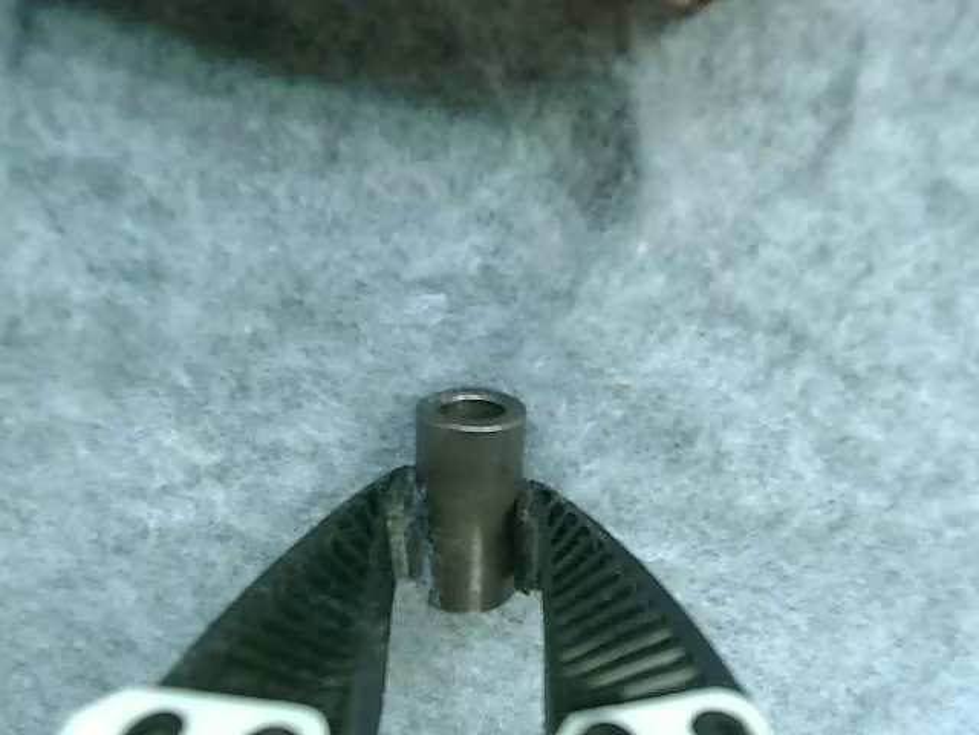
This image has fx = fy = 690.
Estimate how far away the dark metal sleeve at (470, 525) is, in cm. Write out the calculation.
Real size ≈ 3.6 cm
Edges: (470, 389), (470, 610)
Apparent size = 610 − 389 = 221 px
Distance from the camera = focal length × real size / apparent size = 690 × 3.6 / 221 = 11.2 cm
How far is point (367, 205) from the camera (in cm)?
10.6
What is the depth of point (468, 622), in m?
0.133
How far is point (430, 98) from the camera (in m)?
0.101
